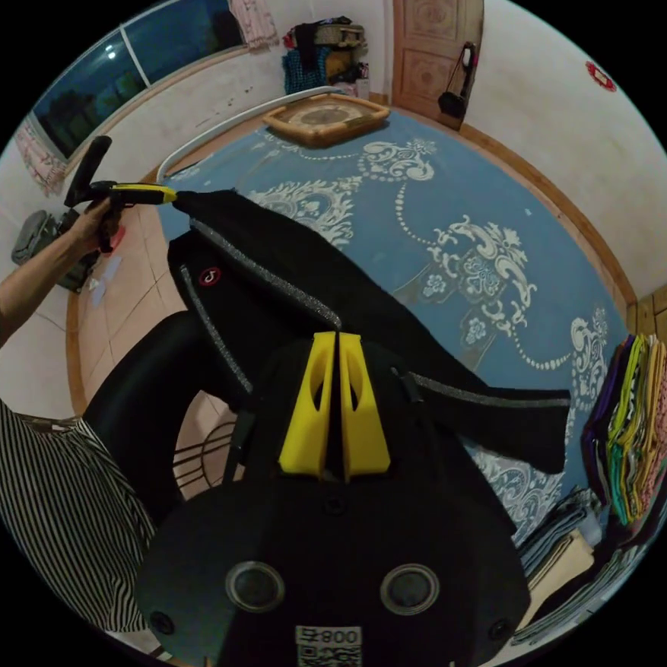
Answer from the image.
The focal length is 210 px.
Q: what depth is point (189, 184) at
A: Approx. 46.1 centimetres.
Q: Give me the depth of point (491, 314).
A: Approx. 30.1 centimetres.
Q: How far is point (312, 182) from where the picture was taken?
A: Approx. 41.2 centimetres.
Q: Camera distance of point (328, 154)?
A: Approx. 43.9 centimetres.
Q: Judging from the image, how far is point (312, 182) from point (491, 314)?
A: Approx. 45.0 centimetres.
